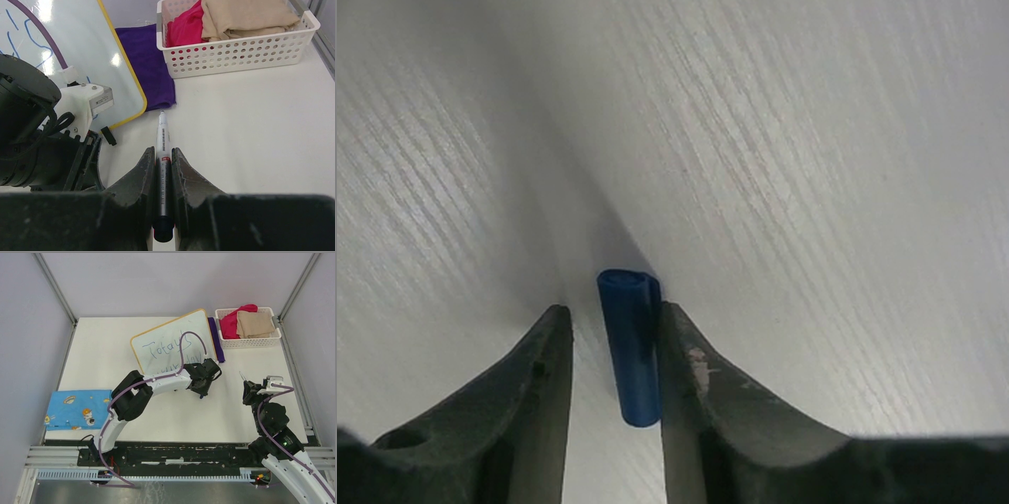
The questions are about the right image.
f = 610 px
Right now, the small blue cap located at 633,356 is 1.1 cm from the gripper tips.
